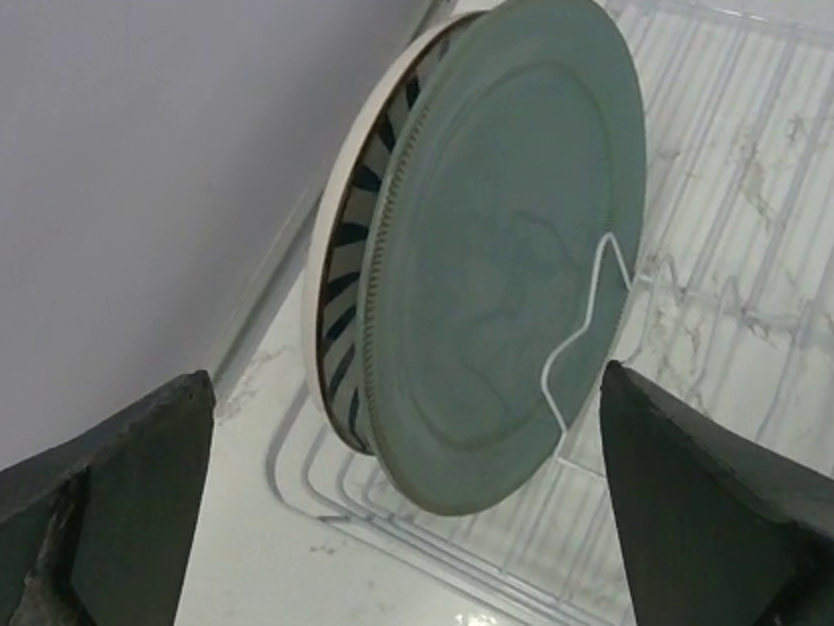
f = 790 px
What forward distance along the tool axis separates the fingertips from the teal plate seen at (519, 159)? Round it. The forward distance from the fingertips along the gripper's axis to the teal plate seen at (519, 159) is 7 in.
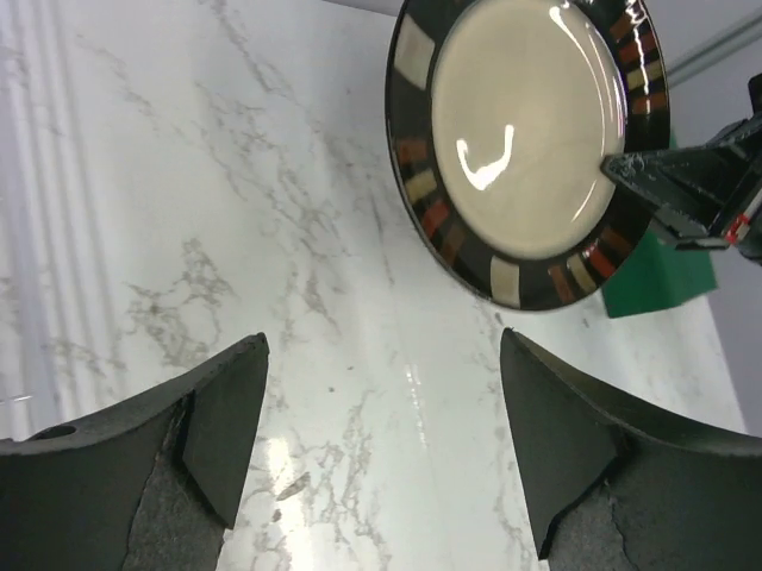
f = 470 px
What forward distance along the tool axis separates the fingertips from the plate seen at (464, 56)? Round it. The forward distance from the fingertips along the gripper's axis to the plate seen at (464, 56) is 7 in.
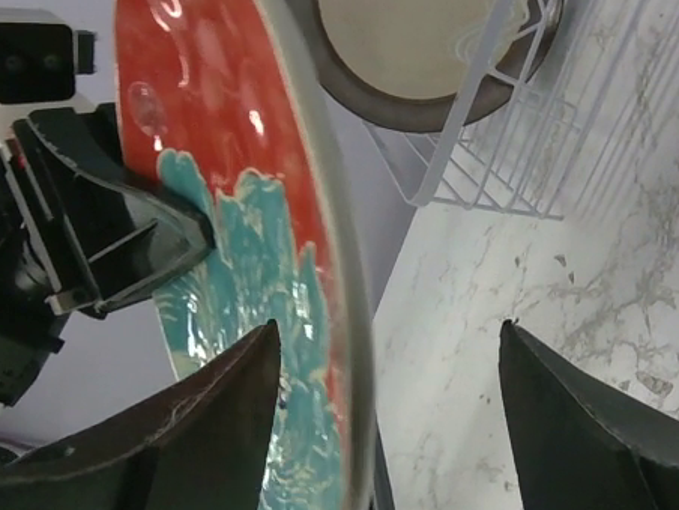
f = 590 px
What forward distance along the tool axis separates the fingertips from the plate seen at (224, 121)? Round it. The forward distance from the fingertips along the gripper's axis to the plate seen at (224, 121) is 3 in.
